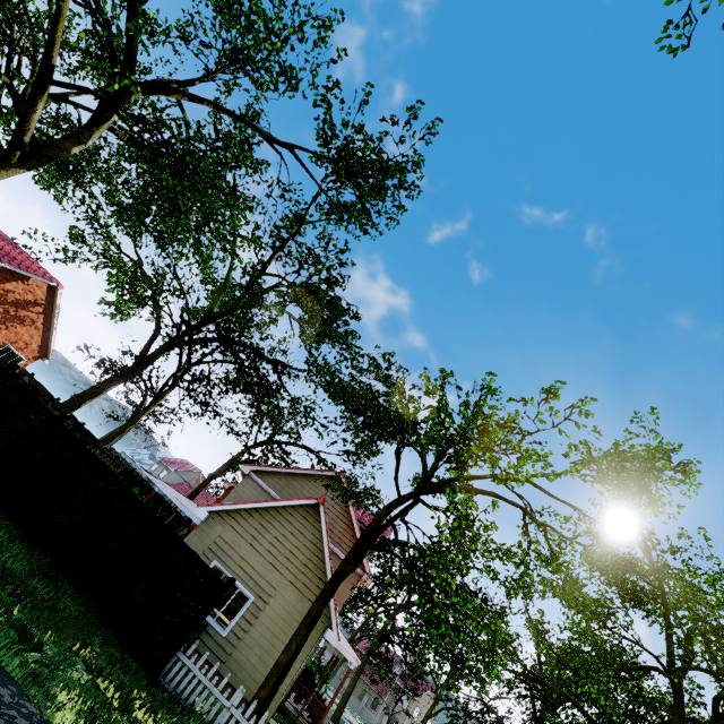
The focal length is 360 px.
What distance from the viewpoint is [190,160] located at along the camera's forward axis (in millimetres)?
6984

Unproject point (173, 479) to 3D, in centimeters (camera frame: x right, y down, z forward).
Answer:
(-3460, 2151, 6650)

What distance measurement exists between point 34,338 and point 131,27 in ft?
87.6

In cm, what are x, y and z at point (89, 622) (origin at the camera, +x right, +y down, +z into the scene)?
(-631, 604, 839)

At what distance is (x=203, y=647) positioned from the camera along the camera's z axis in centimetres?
1204

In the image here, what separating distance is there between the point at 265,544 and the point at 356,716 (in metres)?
48.9

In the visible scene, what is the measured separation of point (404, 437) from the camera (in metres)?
12.9

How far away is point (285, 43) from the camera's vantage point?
909 cm

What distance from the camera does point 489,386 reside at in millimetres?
7039

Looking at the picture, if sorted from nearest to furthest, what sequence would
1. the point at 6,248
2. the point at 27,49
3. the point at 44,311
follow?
the point at 6,248 → the point at 44,311 → the point at 27,49

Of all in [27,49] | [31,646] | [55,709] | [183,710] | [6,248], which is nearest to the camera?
[55,709]

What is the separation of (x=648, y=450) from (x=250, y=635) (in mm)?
13790

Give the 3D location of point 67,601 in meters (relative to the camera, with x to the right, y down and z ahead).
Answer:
(-6.86, 5.57, 8.42)

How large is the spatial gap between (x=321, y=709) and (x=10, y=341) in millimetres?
26758

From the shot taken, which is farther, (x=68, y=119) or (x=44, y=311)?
(x=68, y=119)

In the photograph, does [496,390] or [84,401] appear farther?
[84,401]

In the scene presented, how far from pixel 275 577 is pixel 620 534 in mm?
11462

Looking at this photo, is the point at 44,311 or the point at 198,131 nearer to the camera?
the point at 198,131

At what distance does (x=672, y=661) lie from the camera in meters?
9.42

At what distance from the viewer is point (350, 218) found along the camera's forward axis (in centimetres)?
1120

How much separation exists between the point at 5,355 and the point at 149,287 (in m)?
9.84

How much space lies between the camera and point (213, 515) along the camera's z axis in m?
14.1

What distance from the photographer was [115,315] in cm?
2014
